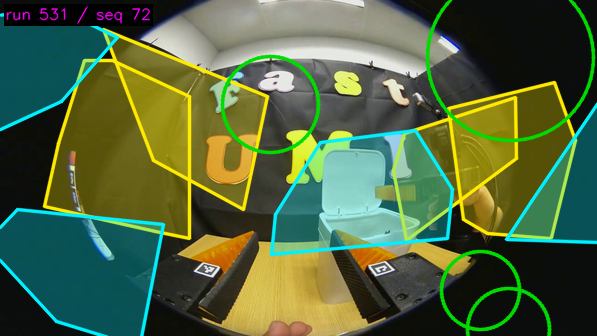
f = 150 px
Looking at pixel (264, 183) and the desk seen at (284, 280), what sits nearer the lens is the desk seen at (284, 280).
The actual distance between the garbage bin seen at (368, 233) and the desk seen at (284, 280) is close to 12.0 in.
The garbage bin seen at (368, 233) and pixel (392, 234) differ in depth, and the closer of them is pixel (392, 234).
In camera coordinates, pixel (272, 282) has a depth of 12.8 in.
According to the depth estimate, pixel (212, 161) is 25.8 in from the camera.
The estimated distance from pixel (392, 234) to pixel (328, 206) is 8.1 in.
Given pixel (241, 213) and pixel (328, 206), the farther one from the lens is pixel (241, 213).
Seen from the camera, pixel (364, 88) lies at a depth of 28.6 in.
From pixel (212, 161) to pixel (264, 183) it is 11.5 in.
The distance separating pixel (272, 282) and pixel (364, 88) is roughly 45.5 in.
